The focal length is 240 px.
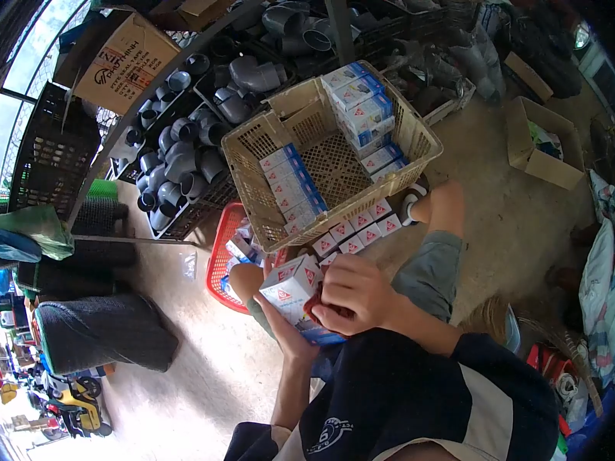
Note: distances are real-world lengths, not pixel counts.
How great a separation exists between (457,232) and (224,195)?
0.899m

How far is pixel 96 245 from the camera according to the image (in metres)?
1.084

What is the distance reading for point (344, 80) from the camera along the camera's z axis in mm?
522

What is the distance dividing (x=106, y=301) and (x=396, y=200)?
66.89 inches

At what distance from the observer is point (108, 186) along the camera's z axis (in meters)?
1.375

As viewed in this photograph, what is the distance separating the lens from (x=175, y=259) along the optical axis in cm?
129.3

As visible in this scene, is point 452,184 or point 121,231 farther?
point 121,231

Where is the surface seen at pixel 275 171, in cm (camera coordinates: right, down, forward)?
(-10.2, -19.2, 74.6)

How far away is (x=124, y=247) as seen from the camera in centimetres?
124.6

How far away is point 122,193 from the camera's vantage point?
1.453 meters

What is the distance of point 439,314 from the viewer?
465mm

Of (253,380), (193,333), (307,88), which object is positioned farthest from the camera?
(193,333)

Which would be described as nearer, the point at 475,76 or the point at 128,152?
the point at 128,152

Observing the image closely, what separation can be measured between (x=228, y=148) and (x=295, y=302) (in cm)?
48.0

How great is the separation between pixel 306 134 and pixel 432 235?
0.516 metres

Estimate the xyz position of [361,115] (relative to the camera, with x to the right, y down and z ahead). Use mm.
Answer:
(136, -282, 521)

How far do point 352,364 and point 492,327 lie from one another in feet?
2.904

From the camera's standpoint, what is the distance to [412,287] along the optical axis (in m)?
0.517

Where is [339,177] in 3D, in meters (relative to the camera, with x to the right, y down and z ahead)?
(0.108, -0.174, 0.768)

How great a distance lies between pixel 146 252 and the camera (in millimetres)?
1306

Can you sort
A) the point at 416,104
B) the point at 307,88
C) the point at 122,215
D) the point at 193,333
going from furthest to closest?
the point at 122,215 → the point at 193,333 → the point at 416,104 → the point at 307,88

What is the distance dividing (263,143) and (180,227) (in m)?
0.638

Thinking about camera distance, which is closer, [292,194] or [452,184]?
[452,184]
